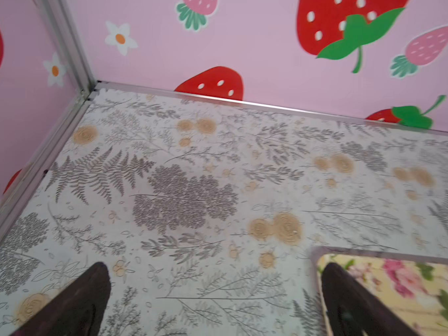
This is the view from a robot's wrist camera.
How far are you from the floral tray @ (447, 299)? Measure from the fingertips.
a: 0.753 m b: 1.575 m c: 0.360 m
Answer:
c
